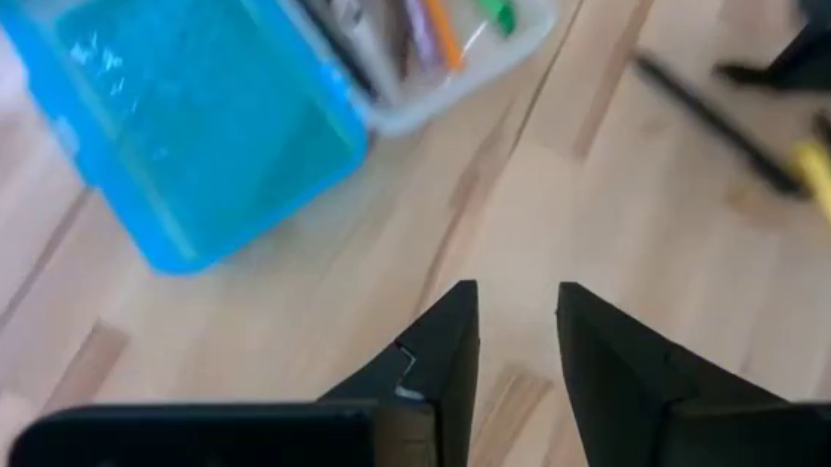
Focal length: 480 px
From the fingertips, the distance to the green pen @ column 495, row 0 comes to 25.7 cm.
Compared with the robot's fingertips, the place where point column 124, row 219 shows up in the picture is higher.
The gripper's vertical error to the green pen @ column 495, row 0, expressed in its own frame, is 8.2 cm up.
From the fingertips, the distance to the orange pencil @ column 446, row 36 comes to 24.6 cm.
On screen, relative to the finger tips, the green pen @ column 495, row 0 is higher.
